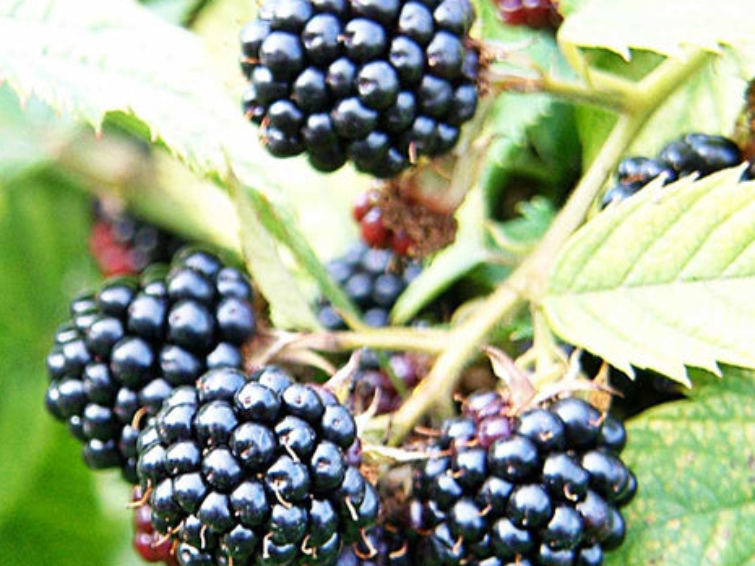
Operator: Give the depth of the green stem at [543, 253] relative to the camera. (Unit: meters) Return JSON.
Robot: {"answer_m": 0.178}
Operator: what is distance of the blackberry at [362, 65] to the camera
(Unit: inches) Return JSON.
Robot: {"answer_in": 6.7}
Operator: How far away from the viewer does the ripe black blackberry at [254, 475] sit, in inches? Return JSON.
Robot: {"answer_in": 6.1}
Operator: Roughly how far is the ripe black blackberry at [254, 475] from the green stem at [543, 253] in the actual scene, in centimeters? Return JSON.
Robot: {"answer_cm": 4.1}
